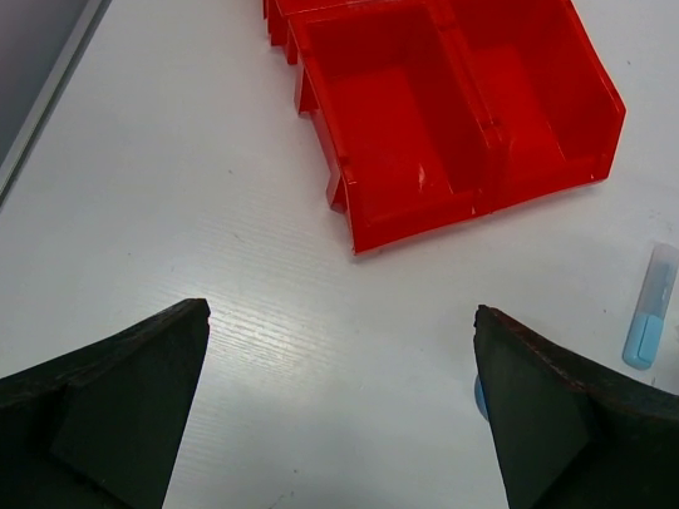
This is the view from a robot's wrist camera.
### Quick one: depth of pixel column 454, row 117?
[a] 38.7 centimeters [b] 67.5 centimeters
[a]

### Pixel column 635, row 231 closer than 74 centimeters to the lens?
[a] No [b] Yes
[b]

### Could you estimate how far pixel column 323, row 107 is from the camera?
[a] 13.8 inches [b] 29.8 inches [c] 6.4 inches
[a]

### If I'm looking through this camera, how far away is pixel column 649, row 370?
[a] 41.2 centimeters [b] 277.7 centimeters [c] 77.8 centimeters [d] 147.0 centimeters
[a]

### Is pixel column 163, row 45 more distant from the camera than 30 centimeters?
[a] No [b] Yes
[b]

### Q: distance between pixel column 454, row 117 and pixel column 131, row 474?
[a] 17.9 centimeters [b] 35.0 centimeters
[b]

